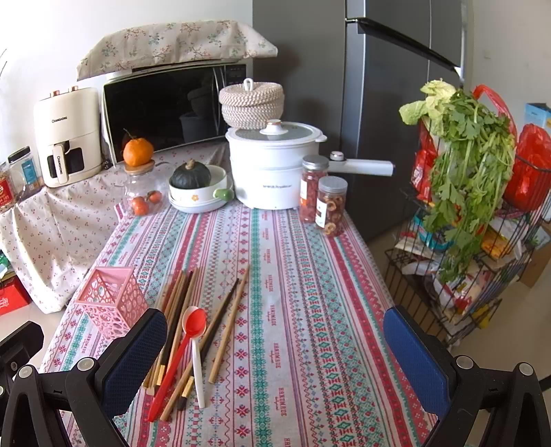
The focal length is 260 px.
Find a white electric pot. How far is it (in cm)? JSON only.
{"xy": [267, 157], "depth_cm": 54.1}
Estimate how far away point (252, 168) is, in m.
0.566
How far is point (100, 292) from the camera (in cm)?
31.5
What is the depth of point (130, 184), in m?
0.584
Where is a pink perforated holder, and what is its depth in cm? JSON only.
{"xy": [104, 304], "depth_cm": 26.3}
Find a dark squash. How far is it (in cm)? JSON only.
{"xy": [190, 176], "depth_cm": 59.0}
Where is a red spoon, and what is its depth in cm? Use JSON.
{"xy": [194, 322], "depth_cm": 35.4}
